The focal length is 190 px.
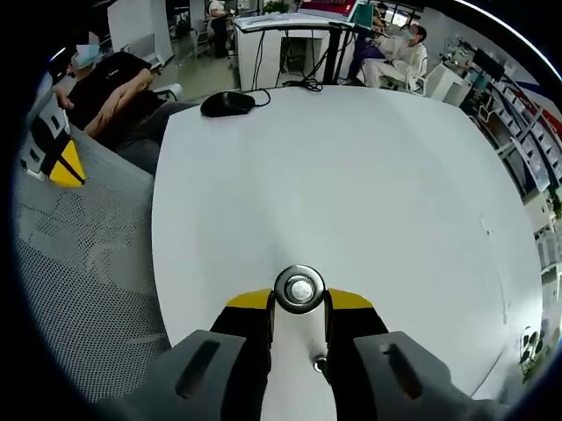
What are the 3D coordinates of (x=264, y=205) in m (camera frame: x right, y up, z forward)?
(-0.033, 0.007, 0.230)

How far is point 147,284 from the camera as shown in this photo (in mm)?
186

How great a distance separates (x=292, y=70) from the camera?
2039 millimetres

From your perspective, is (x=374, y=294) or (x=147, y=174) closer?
(x=374, y=294)

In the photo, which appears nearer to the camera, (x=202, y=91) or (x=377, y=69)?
(x=377, y=69)

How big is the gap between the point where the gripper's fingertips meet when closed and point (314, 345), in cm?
9.6

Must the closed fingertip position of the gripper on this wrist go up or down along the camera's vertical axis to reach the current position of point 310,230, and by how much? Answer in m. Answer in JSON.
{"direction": "up", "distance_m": 0.033}

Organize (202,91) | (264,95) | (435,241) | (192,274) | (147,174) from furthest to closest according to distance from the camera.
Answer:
1. (202,91)
2. (264,95)
3. (147,174)
4. (435,241)
5. (192,274)

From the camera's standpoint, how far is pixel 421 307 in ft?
0.582

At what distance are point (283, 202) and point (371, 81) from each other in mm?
2306

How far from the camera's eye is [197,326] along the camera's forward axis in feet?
0.525

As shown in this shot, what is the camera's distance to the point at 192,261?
193mm

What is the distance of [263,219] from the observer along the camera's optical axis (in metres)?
0.222

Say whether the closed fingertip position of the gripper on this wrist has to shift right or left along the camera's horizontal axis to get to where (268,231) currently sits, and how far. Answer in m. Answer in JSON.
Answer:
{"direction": "left", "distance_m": 0.039}

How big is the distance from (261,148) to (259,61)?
208.8 centimetres

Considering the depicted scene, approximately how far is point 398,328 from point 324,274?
0.124 metres

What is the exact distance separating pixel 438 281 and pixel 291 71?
274.7 centimetres

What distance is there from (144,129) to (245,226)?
75.7cm

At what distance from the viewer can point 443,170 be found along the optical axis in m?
0.288

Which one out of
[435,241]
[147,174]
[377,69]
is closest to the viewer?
[435,241]

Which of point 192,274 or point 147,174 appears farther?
point 147,174

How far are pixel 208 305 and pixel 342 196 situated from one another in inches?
8.50

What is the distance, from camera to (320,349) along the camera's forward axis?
0.521ft

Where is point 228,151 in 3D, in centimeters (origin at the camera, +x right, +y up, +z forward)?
(-9.8, 9.3, 26.9)

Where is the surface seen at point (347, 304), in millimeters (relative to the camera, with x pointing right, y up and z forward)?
(30, -50, 87)

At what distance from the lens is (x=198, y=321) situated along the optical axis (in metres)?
0.163

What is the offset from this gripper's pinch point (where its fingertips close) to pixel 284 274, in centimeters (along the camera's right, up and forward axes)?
(-1.6, 0.9, 0.1)
